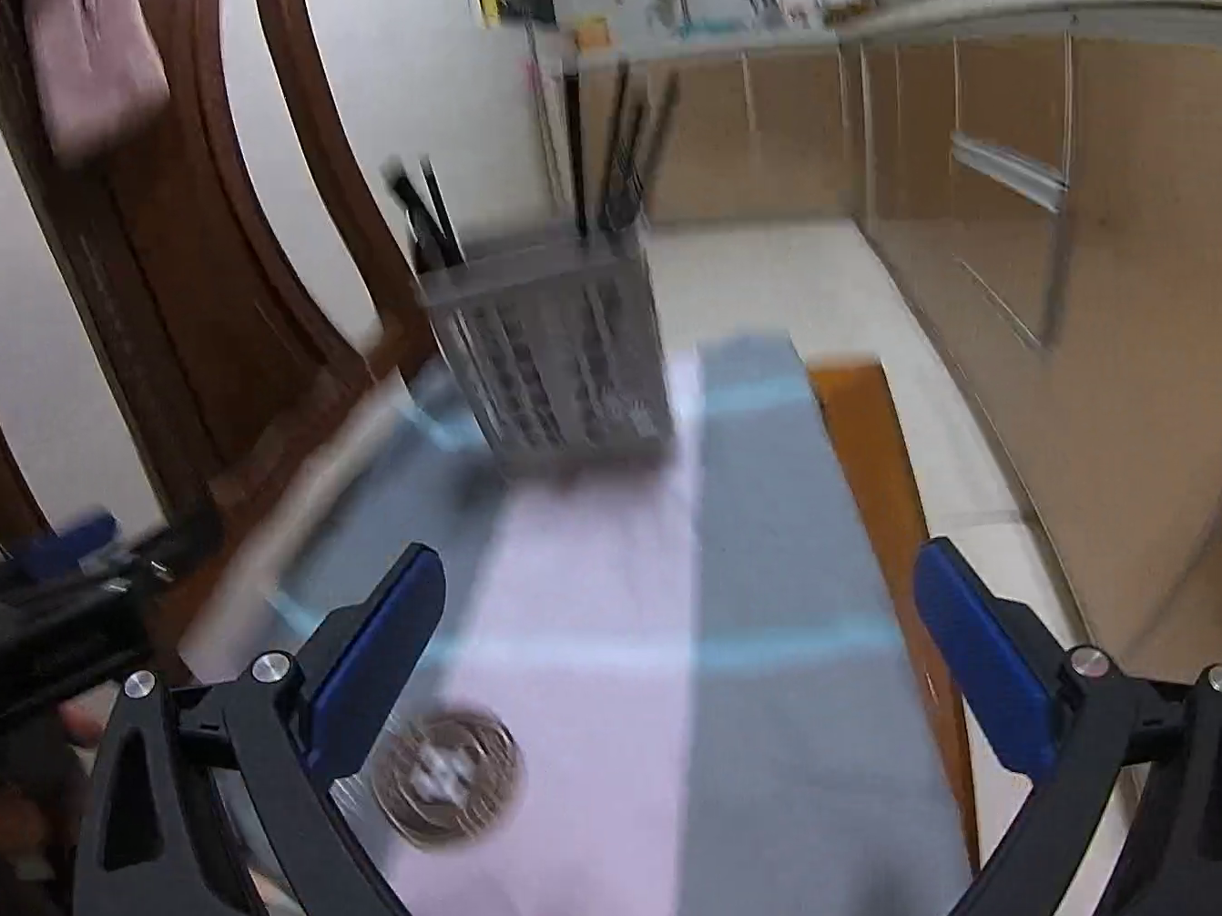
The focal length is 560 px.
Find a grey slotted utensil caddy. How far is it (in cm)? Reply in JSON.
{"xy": [546, 332], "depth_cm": 32.8}
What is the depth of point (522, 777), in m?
0.202
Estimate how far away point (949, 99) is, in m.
0.912
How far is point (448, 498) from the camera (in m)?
0.389
